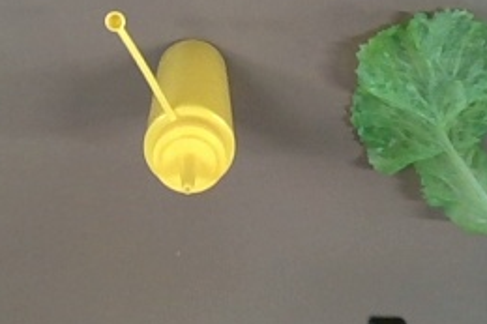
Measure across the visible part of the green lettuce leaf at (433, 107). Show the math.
Actual size ≈ 13.6 cm
Endpoints: (430, 16), (438, 207)
Size in pixels = √((438 - 430)² + (207 - 16)²) = 191 px
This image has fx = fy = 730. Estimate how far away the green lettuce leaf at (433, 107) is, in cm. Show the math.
Depth = focal length · actual size / size in pixels = 730 · 13.6 / 191 = 52.0 cm
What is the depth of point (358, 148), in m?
0.53
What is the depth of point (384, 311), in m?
0.57
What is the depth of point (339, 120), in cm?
51.9
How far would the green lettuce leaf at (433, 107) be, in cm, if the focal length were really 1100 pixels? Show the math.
Depth = focal length · actual size / size in pixels = 1100 · 13.6 / 191 = 78.3 cm
